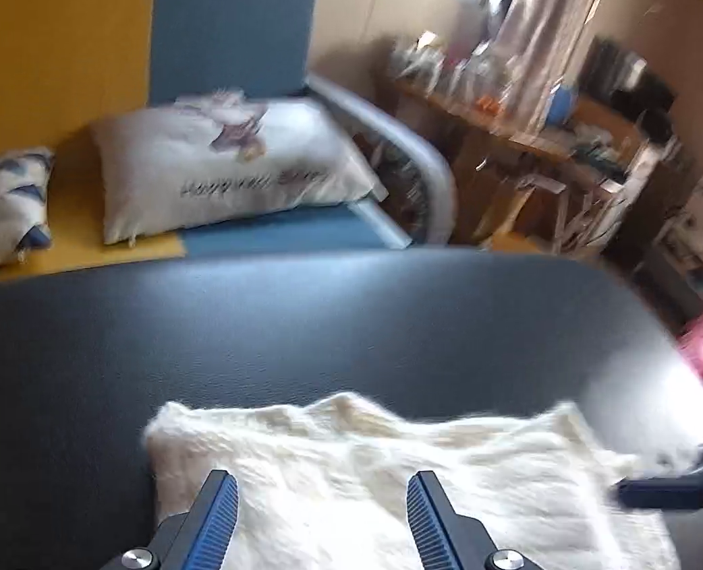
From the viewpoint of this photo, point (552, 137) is 1.38 meters away.
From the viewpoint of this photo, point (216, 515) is 0.09 meters away.
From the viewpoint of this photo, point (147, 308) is 0.27 meters away.
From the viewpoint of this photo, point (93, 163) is 0.73 meters away.
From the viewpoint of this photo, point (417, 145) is 0.74 meters away.
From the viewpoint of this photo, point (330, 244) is 0.73 meters away.
